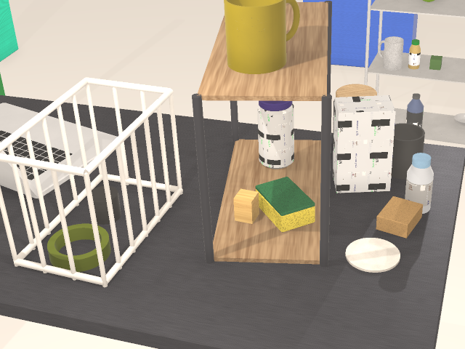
Q: depth check: point (131, 281) beyond point (301, 114)? Write 1 for yes and 0 for no.
A: 0
Q: Give me the depth of point (96, 333).
A: 1.13 metres.
Q: From this vantage point, how far off is point (283, 165)?
A: 1.44 metres.
Q: Checking: how far is the box at (399, 217) from my camera right now?
A: 1.26 metres.
Q: The coaster at (373, 254) vs point (400, 137), which is nearer the lens?
A: The coaster at (373, 254).
Q: What's the distance from my viewpoint to the block at (246, 206)?
A: 1.28 metres.
Q: In this picture, how far from the camera is point (350, 157)?
A: 1.34 metres.
Q: distance the box at (399, 217) and the coaster at (373, 254)
A: 0.09 metres.
